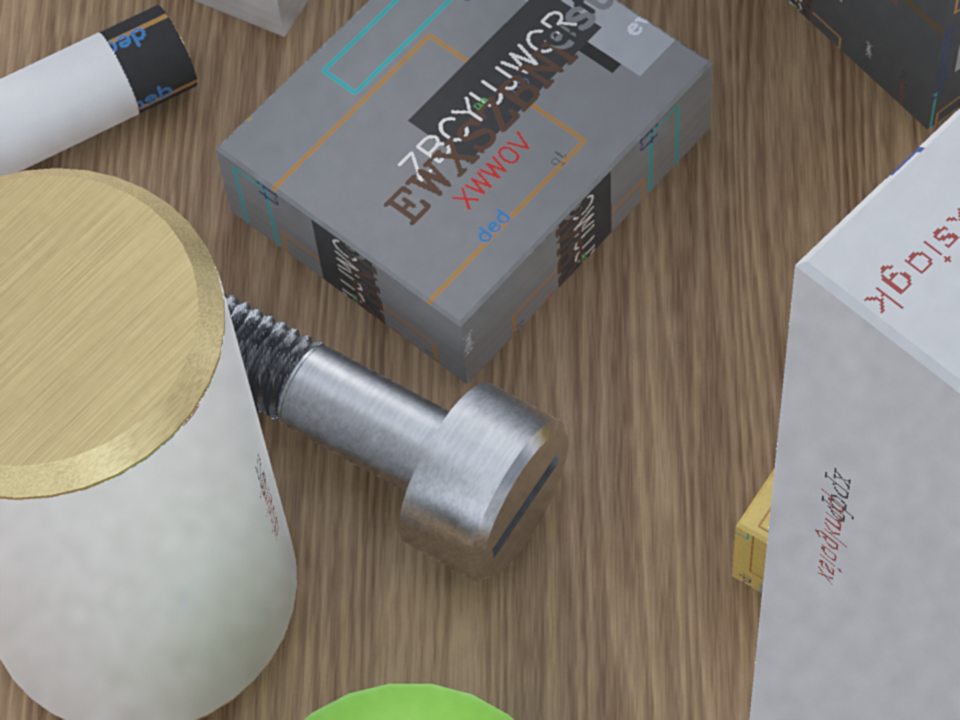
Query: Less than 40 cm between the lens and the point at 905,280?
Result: yes
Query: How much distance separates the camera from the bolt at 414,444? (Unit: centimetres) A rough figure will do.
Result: Roughly 56 cm from the viewpoint.
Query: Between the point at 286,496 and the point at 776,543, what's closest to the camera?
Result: The point at 776,543, it seems.
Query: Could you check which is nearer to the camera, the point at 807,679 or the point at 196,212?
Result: The closer one is the point at 807,679.
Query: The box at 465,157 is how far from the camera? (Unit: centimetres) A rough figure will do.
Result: I'd estimate 59 cm.
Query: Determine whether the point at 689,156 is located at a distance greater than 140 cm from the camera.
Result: no
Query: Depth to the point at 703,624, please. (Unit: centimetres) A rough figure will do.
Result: Depth: 57 cm.
